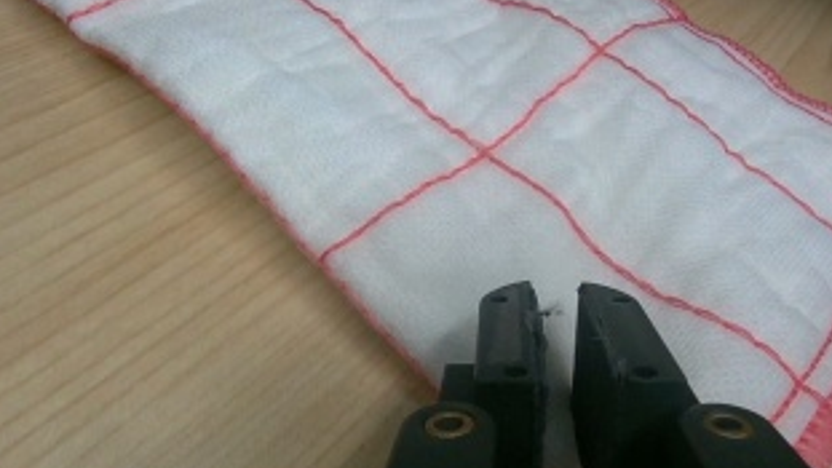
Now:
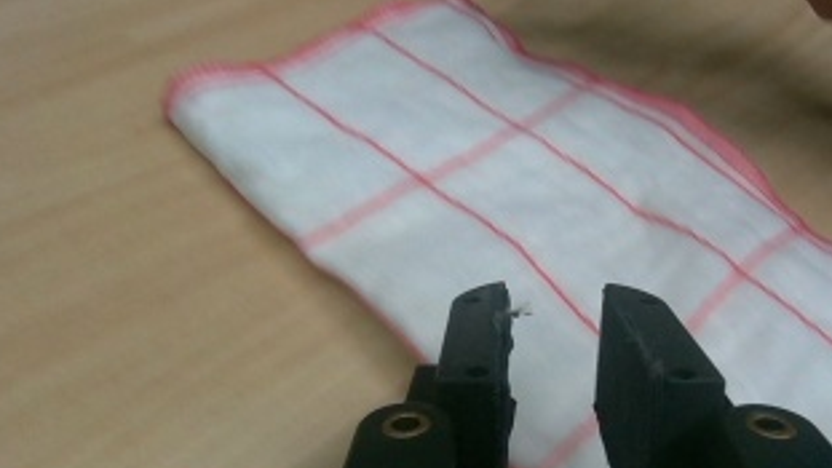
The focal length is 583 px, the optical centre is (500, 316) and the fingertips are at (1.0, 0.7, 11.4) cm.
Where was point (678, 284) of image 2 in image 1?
[526, 64]
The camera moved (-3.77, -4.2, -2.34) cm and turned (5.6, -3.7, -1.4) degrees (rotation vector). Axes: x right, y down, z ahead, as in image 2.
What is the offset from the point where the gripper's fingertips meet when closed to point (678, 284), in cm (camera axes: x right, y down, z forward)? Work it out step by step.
In image 1: (526, 64)
Lens distortion: small
With the camera's turn undone = (526, 64) rotated by (-5.6, 3.7, 1.4) degrees = (568, 129)
Parallax in y = 129 - 284 = -155 px
Pixels from centre = 129 - 316 = -187 px
Depth = (focal length * move down - pixels from centre * move ahead) / parallax = (583 * (-4.2) - (-187) * (-2.34)) / (-155) = (-2448.6 - 437.58) / (-155) = -2886.18 / (-155) = 18.6 cm
Right of the camera = (x - centre x) * depth / focal length = (678 - 500) * 18.6 / 583 = 5.7 cm
Down from the camera = (y - centre y) * depth / focal length = (284 - 316) * 18.6 / 583 = -1.0 cm
Offset = (right, down, depth) - fingertips = (5.7, -1.0, 18.6) - (1.0, 0.7, 11.4) = (4.7, -1.7, 7.2) cm
Between the fingers? no
